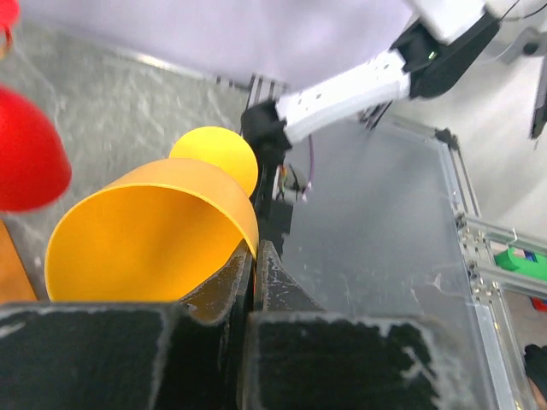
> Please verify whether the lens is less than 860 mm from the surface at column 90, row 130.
Yes
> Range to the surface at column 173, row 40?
739 mm
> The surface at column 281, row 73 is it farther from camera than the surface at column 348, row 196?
Yes
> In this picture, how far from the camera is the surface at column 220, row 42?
733 mm
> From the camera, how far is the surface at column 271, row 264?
112 mm
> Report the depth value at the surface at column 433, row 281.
625 mm
